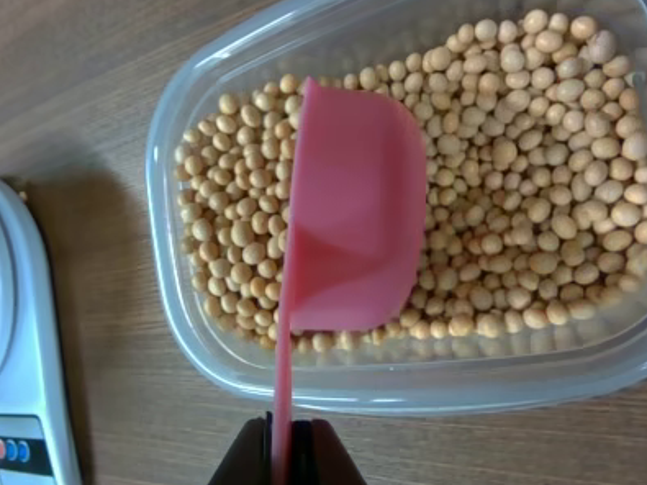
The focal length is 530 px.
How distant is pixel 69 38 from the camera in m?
0.32

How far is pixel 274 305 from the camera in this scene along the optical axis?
0.17 metres

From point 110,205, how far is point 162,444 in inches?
5.42

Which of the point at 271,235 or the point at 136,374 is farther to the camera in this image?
the point at 136,374

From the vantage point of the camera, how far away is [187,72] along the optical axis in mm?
172

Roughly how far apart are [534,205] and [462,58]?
0.169 ft

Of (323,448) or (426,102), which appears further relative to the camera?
(426,102)

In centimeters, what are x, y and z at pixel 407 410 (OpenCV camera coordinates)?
(2.2, 4.5, 14.3)

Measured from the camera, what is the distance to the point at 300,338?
6.79 inches

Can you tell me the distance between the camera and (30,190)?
0.34 m

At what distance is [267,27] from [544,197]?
0.10 metres

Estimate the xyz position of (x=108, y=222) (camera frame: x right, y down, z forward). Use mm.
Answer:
(-125, -12, 301)

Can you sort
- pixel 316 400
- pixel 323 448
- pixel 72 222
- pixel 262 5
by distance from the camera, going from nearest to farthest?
pixel 323 448, pixel 316 400, pixel 262 5, pixel 72 222

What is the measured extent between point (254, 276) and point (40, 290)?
20.1 centimetres

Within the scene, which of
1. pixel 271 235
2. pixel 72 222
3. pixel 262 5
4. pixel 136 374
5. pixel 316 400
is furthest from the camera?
pixel 72 222

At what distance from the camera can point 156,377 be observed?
0.934 feet

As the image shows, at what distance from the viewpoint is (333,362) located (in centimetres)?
16.2

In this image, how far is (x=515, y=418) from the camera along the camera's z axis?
0.644 feet

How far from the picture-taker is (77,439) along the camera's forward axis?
317 millimetres

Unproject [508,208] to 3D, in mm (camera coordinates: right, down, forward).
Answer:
(57, -10, 167)

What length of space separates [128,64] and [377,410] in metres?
0.24

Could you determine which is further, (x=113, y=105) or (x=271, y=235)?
(x=113, y=105)

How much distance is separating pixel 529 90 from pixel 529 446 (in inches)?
4.85
